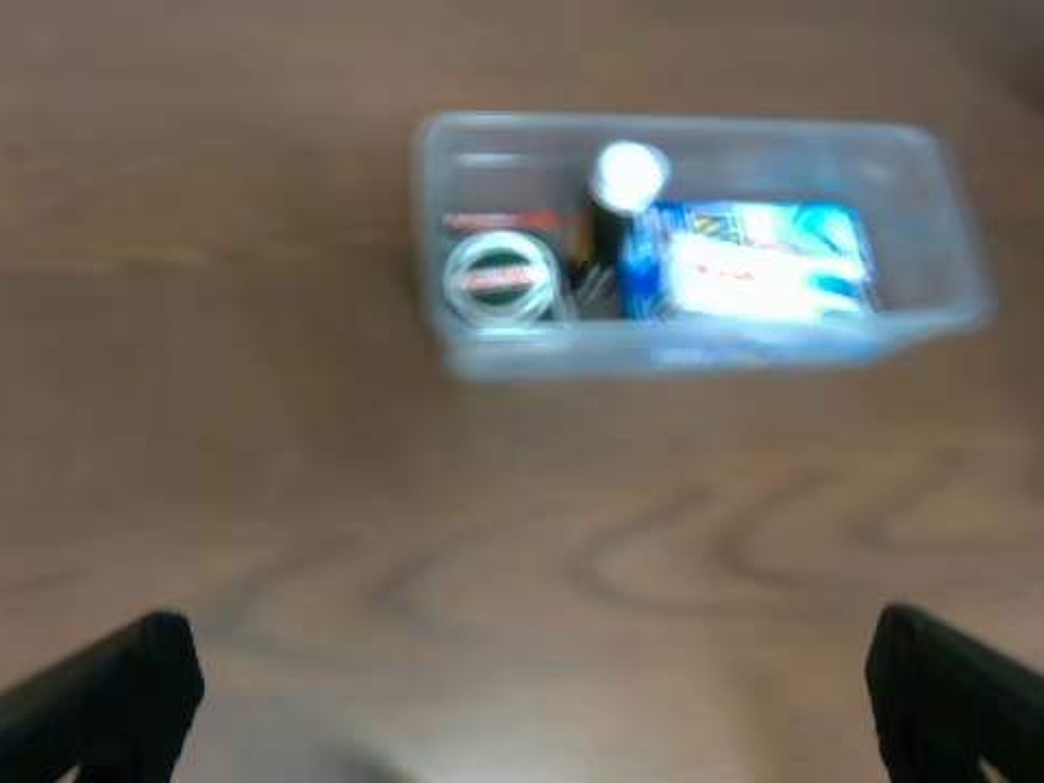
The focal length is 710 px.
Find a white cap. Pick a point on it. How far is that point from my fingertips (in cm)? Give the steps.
Where the fingertips would meet: at (508, 643), depth ≈ 9.5 cm
White cap: at (629, 177), depth ≈ 36.8 cm
Forward = object depth − fingertip depth = 36.8 − 9.5 = 27.3 cm
Right of the fingertips ≈ 6.0 cm
Down from the fingertips ≈ -14.6 cm
Total distance = √(forward² + right² + down²) = √(27.3² + 6.0² + (-14.6)²) = 31.5 cm
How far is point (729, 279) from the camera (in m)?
0.423
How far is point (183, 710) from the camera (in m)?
0.093
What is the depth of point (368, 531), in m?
0.406
